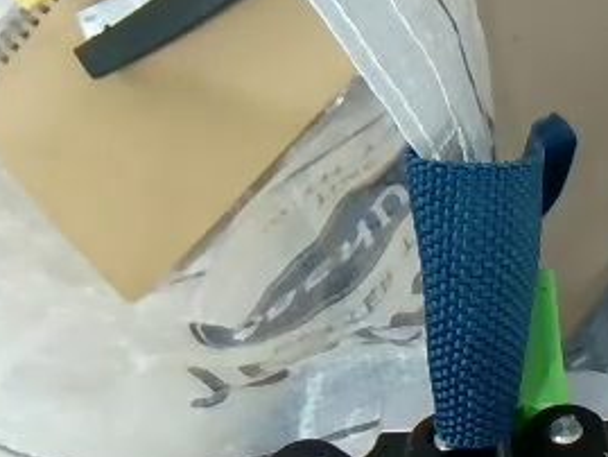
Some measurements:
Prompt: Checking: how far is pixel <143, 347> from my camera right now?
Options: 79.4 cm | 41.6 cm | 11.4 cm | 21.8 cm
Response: 41.6 cm

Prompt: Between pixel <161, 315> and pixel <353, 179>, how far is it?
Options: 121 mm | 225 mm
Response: 121 mm

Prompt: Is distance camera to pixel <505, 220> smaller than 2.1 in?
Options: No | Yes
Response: No

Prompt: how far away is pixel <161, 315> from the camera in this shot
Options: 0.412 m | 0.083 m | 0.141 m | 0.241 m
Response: 0.412 m

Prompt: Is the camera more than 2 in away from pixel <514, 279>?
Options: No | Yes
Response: Yes

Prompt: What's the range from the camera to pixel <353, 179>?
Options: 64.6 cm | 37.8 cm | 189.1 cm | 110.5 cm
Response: 37.8 cm

